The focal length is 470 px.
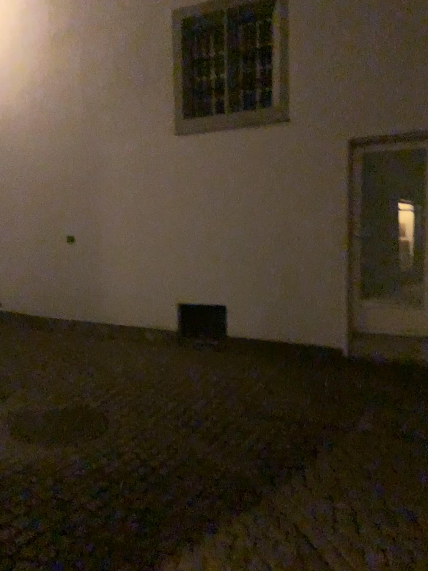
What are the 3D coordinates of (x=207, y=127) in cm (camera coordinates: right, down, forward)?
(-6, -159, 495)

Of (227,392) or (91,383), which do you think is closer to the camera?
(227,392)

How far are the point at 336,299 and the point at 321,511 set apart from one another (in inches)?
96.0

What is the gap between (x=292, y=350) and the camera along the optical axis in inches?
189

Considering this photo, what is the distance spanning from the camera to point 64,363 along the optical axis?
4.77m

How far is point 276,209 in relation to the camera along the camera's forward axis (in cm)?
475

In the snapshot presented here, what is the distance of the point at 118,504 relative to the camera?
249 centimetres

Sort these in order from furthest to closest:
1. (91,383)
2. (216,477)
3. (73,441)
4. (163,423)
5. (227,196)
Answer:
1. (227,196)
2. (91,383)
3. (163,423)
4. (73,441)
5. (216,477)

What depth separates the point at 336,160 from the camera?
4473mm

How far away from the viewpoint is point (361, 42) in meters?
4.28

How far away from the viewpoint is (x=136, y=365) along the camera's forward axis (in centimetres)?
470

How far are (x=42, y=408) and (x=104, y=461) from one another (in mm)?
1090

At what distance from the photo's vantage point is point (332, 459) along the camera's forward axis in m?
2.98

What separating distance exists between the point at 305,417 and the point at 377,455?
2.12ft

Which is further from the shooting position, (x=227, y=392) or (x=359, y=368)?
(x=359, y=368)

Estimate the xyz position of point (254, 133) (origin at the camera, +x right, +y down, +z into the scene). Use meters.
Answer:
(0.42, -1.47, 4.80)

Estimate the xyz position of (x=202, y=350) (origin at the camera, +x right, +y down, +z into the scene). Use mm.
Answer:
(-107, 741, 4957)

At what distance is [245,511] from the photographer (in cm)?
246

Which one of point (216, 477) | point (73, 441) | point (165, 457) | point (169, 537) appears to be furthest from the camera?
point (73, 441)

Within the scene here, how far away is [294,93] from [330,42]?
0.54 meters

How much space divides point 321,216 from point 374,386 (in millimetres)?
1643

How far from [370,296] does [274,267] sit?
99cm

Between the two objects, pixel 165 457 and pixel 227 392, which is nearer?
pixel 165 457
